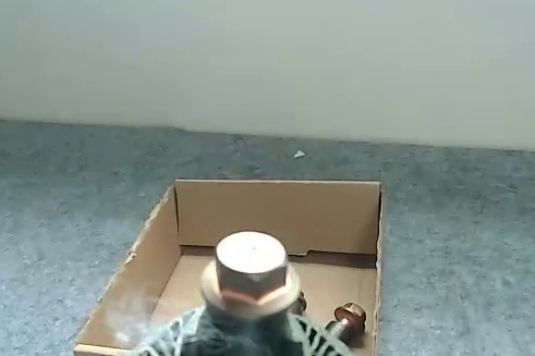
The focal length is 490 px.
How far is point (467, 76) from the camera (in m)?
0.415
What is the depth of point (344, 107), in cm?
47.0
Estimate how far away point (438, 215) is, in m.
0.381
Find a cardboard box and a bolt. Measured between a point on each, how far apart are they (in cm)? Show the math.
Cardboard box: pixel (328, 222), depth ≈ 34.3 cm
Bolt: pixel (350, 326), depth ≈ 28.7 cm
Difference across the image ≈ 6.2 cm
Depth difference = 34.3 − 28.7 = 5.6 cm
Straight-line distance = √(difference across the image² + depth difference²) = √(6.2² + 5.6²) = 8.4 cm
